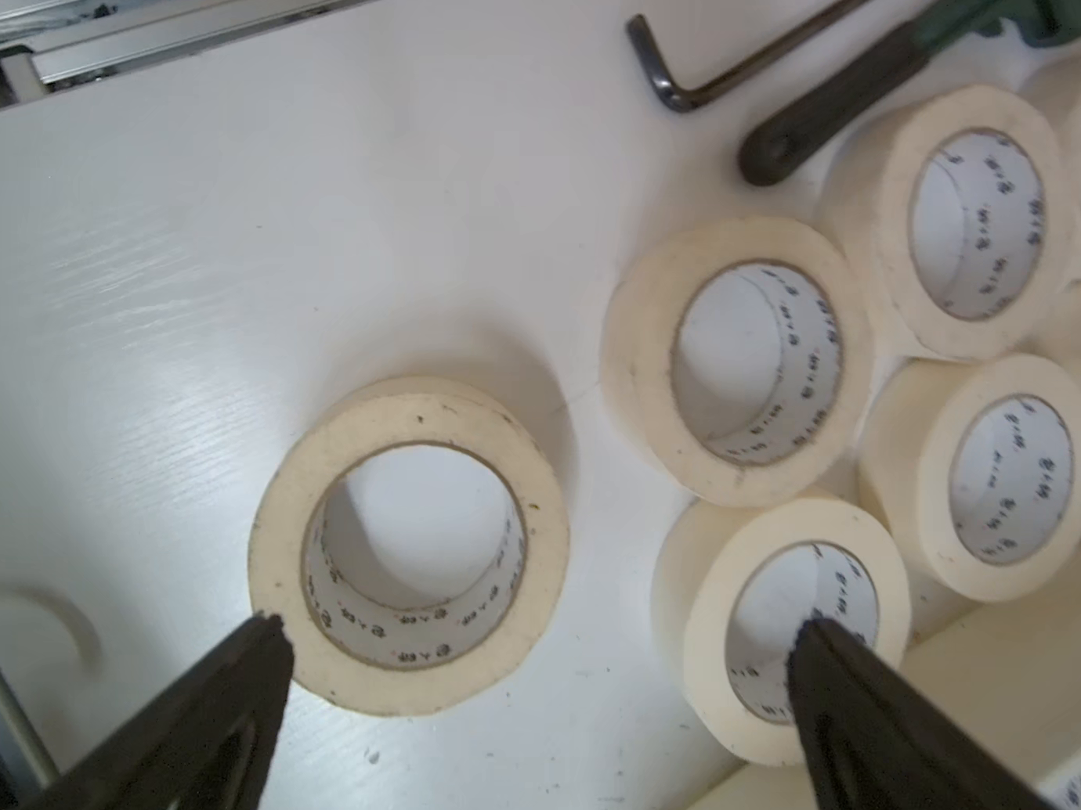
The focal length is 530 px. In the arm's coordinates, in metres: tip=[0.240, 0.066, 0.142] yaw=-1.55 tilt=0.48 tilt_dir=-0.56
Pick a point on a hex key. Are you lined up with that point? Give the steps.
Hex key: at (824, 20)
Where the gripper would land: (454, 449)
Gap right in the image ~ 0.176 m
Gap up in the image ~ 0.183 m
Image right, in the arm's axes = (cos(yaw), sin(yaw)) = (cos(-1.55), sin(-1.55)) = (0.021, -1.000)
Image up, in the arm's axes = (-sin(yaw), cos(yaw)) = (1.000, 0.021)
Move = gap right * image right + gap up * image up = 0.176 * (0.021, -1.000) + 0.183 * (1.000, 0.021) = (0.187, -0.172) m
Goal = tip + move = (0.240, 0.066) + (0.187, -0.172) = (0.427, -0.106) m
Distance to move = sqrt(0.187**2 + (-0.172)**2) = 0.254 m
Lined up (within 0.02 m)? 0.254 >= 0.02, so no
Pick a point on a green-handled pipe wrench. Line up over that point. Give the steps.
Green-handled pipe wrench: at (934, 34)
Where the gripper would land: (454, 449)
Gap right in the image ~ 0.231 m
Gap up in the image ~ 0.178 m
Image right, in the arm's axes = (cos(yaw), sin(yaw)) = (cos(-1.55), sin(-1.55)) = (0.021, -1.000)
Image up, in the arm's axes = (-sin(yaw), cos(yaw)) = (1.000, 0.021)
Move = gap right * image right + gap up * image up = 0.231 * (0.021, -1.000) + 0.178 * (1.000, 0.021) = (0.183, -0.227) m
Goal = tip + move = (0.240, 0.066) + (0.183, -0.227) = (0.423, -0.161) m
Distance to move = sqrt(0.183**2 + (-0.227)**2) = 0.292 m
Already lined up (within 0.02 m)? 0.292 >= 0.02, so no
